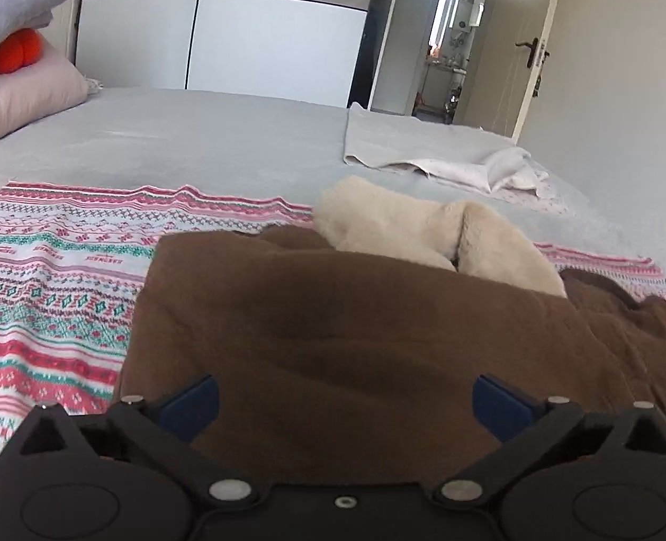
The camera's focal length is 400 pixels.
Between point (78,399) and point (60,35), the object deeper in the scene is point (60,35).
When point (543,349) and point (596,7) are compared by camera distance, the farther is point (596,7).
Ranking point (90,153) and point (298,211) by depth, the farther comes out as point (90,153).
